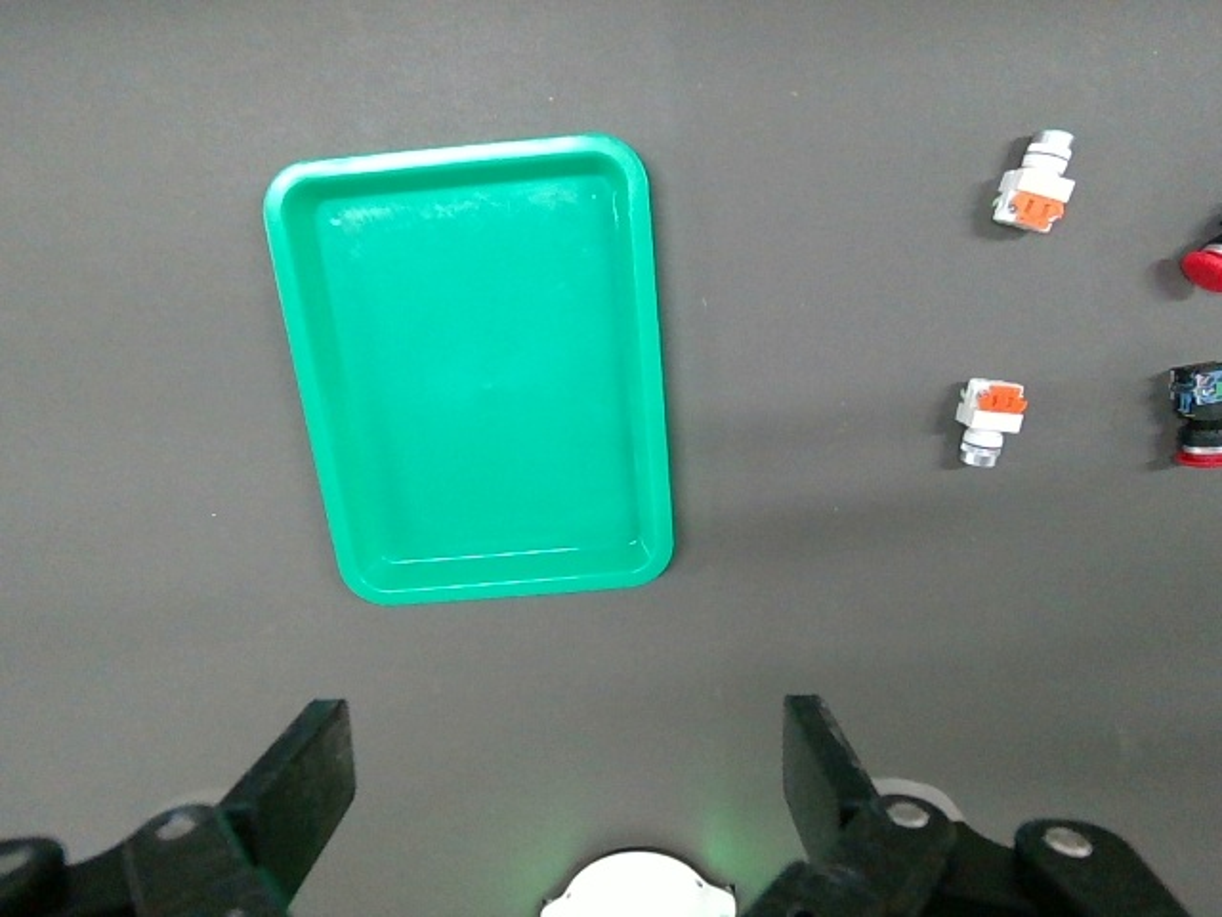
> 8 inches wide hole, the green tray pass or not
No
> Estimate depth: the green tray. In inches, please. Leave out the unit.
22.1
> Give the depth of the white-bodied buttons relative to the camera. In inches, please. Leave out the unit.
21.4
